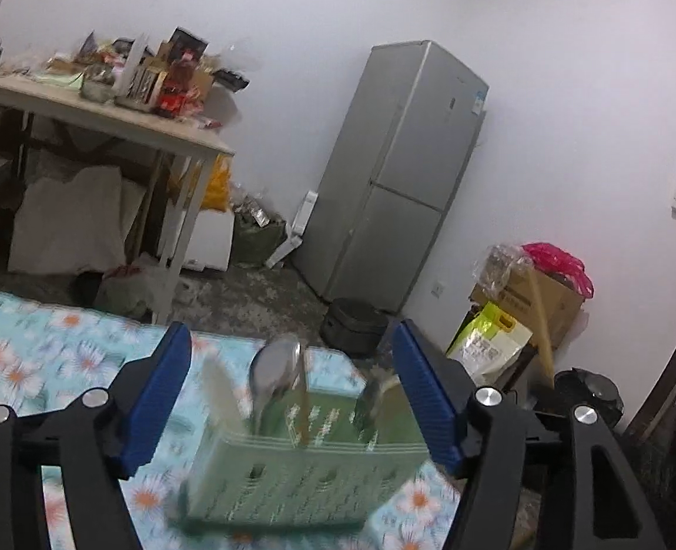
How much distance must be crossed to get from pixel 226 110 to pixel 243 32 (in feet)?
1.686

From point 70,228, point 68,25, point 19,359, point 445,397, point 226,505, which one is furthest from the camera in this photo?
point 68,25

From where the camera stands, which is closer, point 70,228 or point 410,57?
point 70,228

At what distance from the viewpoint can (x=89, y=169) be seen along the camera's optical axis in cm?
114.1

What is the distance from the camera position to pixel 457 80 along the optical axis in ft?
5.967

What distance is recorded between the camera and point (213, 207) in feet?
5.971

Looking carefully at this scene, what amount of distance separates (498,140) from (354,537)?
228.7cm

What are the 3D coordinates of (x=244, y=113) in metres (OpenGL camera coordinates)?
(-0.554, 0.980, -1.991)

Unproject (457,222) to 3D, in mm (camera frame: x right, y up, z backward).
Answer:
(782, 327, -2247)

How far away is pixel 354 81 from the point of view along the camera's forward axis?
2175 millimetres

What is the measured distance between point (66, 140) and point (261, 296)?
1.333 meters

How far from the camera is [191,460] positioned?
29.2 cm

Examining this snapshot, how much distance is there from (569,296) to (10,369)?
5.643ft

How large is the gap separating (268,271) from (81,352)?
1.907 meters

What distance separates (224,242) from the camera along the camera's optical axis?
5.891 ft

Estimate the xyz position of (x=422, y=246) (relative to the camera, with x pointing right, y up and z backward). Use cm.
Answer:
(53.9, 17.2, -226.1)

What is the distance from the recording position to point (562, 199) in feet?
5.380

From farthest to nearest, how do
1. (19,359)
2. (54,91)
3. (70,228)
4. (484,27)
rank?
(484,27) → (70,228) → (54,91) → (19,359)

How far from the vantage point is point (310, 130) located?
2.205 metres

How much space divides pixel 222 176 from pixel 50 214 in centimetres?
100.7

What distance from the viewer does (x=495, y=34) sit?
2.061 metres

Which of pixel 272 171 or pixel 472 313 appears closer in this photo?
pixel 472 313

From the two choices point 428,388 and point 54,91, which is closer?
point 428,388
